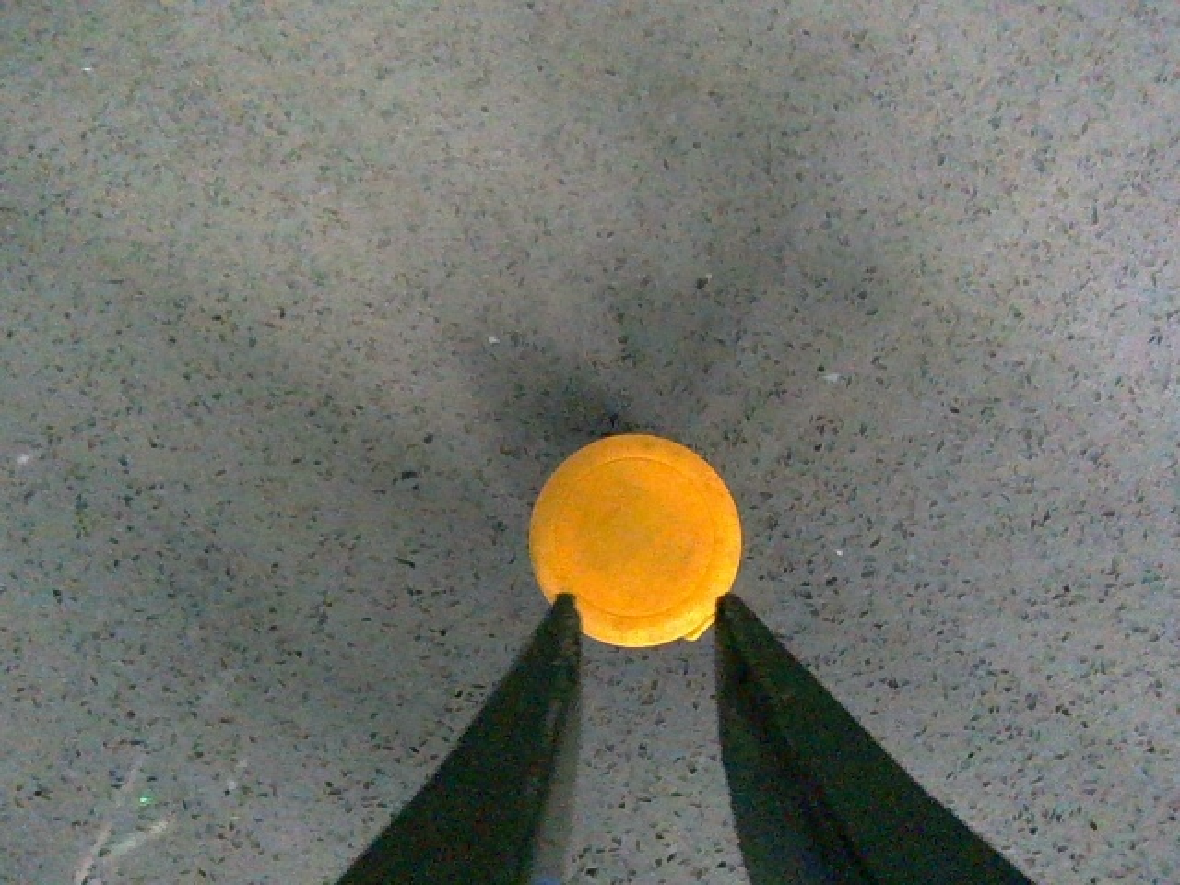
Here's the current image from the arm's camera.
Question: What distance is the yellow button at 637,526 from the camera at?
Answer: 12.3 cm

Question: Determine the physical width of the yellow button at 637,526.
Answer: 3.6 cm

